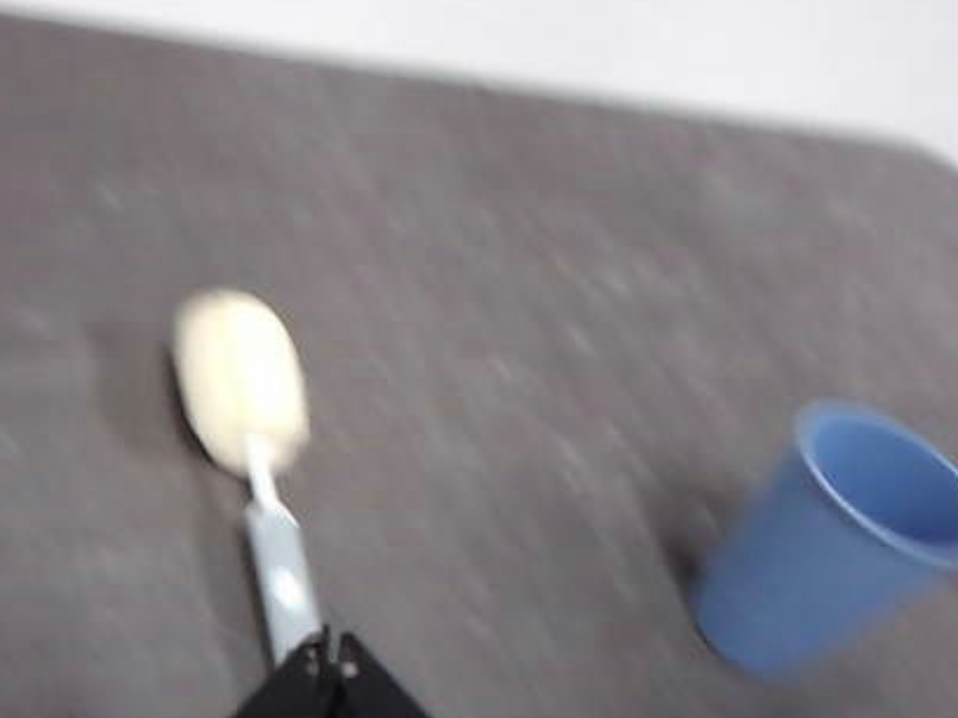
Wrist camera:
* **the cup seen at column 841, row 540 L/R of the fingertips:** right
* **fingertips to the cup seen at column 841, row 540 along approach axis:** 25 cm
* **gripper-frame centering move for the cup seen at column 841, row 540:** right: 19 cm, down: 10 cm
